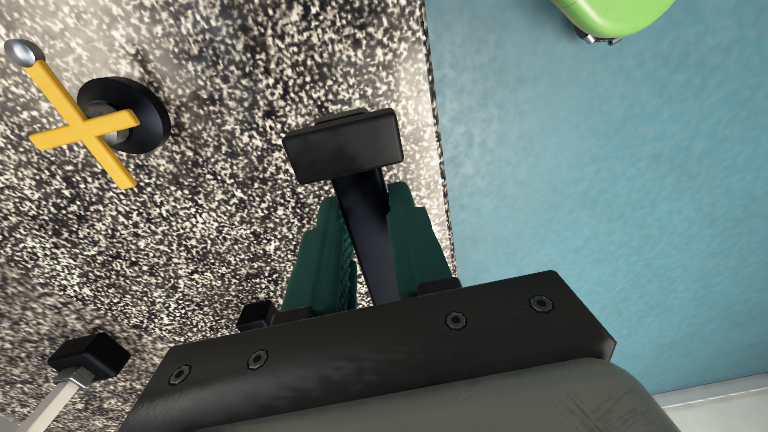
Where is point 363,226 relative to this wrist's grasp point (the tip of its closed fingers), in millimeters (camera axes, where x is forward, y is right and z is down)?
(-13, -2, 8)

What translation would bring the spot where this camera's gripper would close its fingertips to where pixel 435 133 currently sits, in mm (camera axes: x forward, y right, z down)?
(315, 93, -134)

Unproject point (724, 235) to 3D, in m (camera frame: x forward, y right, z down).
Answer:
(1.715, 2.061, 0.118)

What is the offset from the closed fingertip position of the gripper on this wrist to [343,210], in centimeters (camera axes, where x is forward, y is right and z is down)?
(-1.8, -1.1, 0.0)

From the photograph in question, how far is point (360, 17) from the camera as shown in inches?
14.90

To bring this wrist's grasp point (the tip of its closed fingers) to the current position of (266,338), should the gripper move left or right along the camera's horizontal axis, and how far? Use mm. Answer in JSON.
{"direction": "left", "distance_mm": 19}

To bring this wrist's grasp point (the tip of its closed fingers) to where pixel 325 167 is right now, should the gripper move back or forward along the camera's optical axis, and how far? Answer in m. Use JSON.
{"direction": "back", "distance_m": 0.043}

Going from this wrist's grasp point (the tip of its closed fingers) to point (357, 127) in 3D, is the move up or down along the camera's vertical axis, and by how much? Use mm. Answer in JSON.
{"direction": "up", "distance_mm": 30}

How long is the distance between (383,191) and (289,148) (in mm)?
46

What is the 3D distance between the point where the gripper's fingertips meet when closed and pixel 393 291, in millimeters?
50

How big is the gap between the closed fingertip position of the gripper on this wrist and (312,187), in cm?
36.9

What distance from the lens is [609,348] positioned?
1.96 inches

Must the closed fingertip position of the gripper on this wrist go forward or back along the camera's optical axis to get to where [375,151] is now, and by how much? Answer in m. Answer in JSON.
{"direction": "back", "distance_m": 0.045}

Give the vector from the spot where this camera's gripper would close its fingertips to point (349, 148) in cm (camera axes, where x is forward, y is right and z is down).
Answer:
(-4.6, -0.5, -2.3)

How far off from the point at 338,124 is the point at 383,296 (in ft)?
0.340

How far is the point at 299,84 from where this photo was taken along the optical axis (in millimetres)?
414

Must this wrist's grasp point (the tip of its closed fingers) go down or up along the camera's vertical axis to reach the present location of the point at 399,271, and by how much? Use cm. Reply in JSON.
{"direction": "down", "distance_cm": 2.0}

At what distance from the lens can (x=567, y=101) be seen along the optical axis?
4.030 feet

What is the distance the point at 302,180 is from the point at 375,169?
0.105 feet

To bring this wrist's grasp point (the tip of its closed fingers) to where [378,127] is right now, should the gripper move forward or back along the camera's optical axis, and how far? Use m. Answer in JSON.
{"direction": "back", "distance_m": 0.049}
